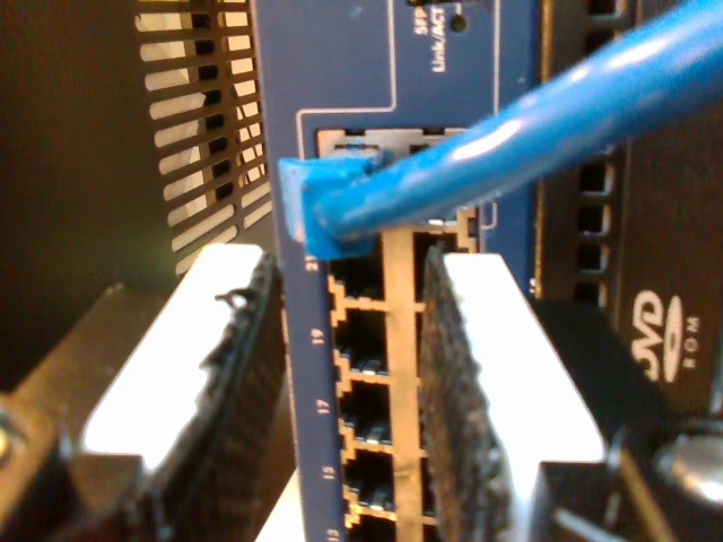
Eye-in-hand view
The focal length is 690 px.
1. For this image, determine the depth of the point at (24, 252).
26.4 cm
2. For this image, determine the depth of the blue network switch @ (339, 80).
10.4 cm
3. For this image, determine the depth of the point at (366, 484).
13.4 cm
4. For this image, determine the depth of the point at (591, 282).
9.6 cm
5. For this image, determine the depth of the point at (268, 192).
48.4 cm
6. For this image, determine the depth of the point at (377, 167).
10.5 cm
